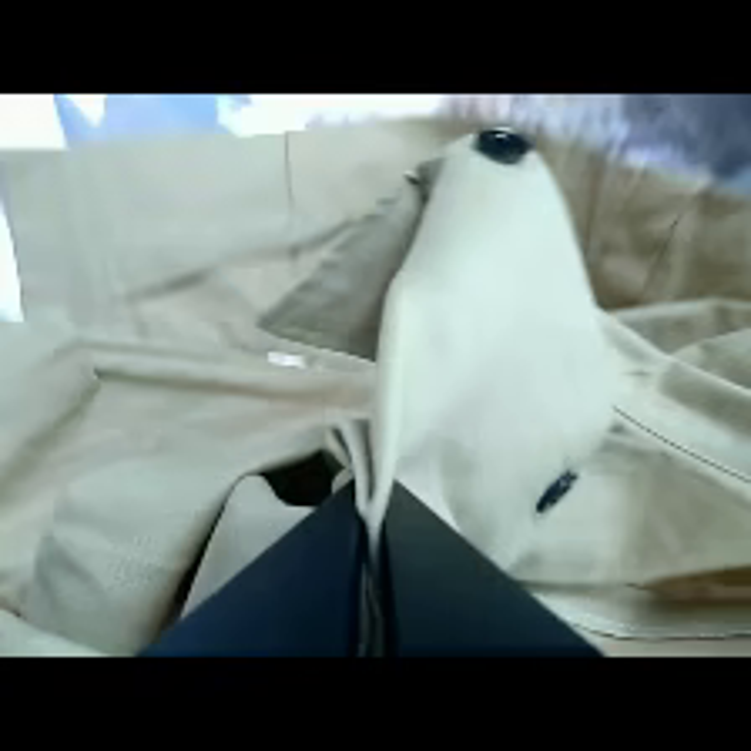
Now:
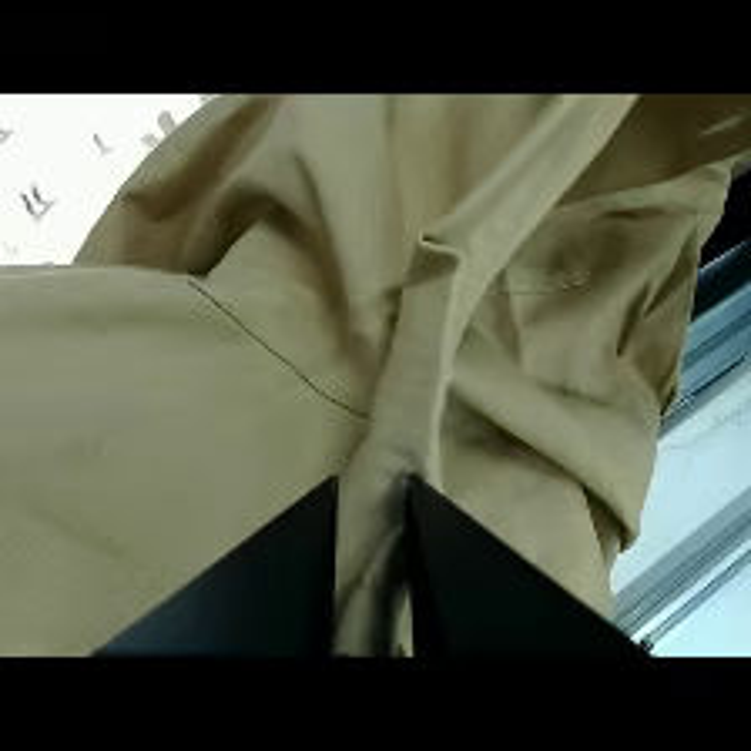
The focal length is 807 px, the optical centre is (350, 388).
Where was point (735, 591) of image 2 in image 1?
out of view
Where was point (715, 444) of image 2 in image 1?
out of view
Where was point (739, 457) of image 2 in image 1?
out of view
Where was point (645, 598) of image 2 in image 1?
out of view
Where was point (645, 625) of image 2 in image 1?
out of view
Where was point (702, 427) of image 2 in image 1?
out of view
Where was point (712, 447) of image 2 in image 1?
out of view
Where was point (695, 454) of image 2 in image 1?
out of view
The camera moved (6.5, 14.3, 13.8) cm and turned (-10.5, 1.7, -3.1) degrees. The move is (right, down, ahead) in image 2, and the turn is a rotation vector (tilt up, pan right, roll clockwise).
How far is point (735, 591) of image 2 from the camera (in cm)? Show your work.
In image 1: out of view, so can't triangulate
Depth by eye ≈ 46.5 cm
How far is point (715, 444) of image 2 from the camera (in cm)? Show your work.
In image 1: out of view, so can't triangulate
Depth by eye ≈ 45.7 cm
